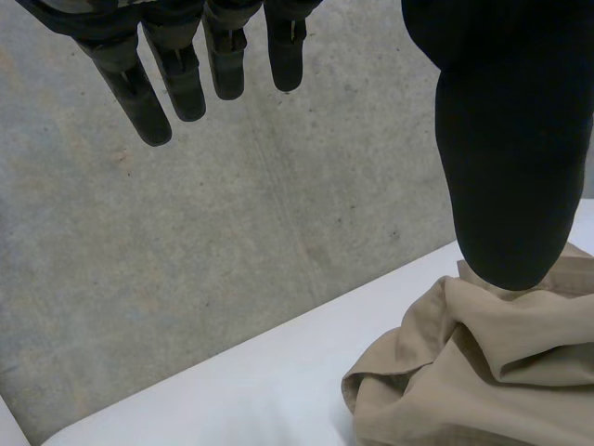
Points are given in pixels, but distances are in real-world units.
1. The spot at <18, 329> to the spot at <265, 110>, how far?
571 millimetres
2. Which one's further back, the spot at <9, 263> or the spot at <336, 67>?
The spot at <336, 67>
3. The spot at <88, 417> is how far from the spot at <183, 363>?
180 millimetres
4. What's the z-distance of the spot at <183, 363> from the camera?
694 millimetres
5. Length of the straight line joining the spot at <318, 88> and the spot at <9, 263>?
622 millimetres
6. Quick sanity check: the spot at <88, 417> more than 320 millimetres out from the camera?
Yes
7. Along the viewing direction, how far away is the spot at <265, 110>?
691 millimetres
